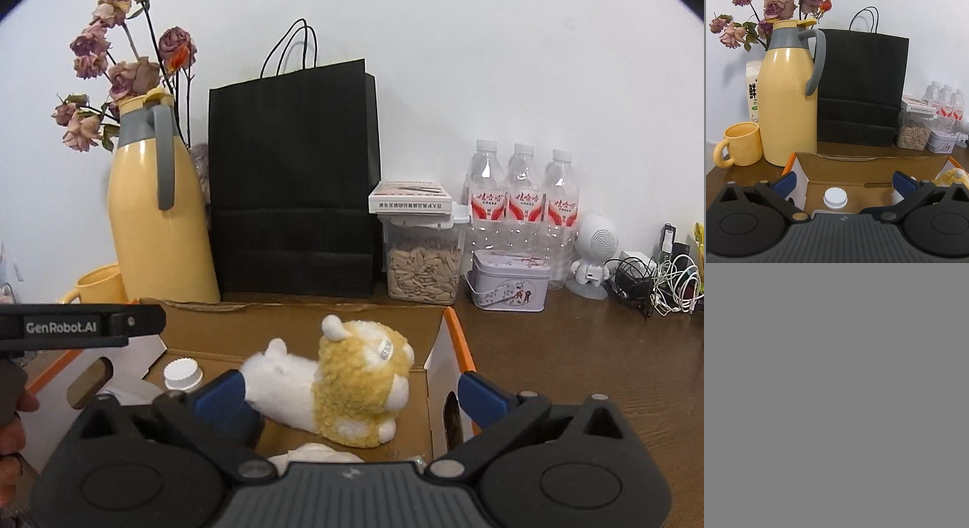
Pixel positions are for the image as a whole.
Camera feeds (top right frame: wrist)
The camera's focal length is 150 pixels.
**What's the z-distance of the seed jar at x=915, y=133 from the camera?**
411 millimeters.

**The yellow mug at x=740, y=145 and the black paper bag at x=860, y=89: which of them is farther from the lens?**
The black paper bag.

**How far does the white-capped bottle at x=835, y=197 sit from the yellow thermos jug at x=787, y=105?**
187 millimeters.

**In this image, which is closer: the point at x=967, y=90 or the white-capped bottle at x=835, y=197?**
The white-capped bottle at x=835, y=197.

